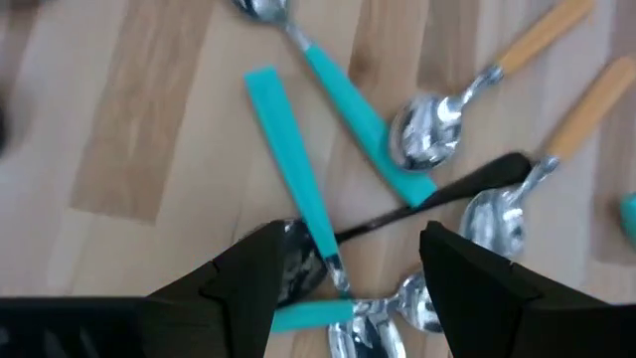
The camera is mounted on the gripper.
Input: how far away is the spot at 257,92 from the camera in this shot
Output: 180 mm
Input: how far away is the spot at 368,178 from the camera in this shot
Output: 188 mm
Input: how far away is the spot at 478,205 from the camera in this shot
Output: 194 mm
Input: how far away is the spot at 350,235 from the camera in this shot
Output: 182 mm
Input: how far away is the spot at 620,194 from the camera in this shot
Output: 208 mm
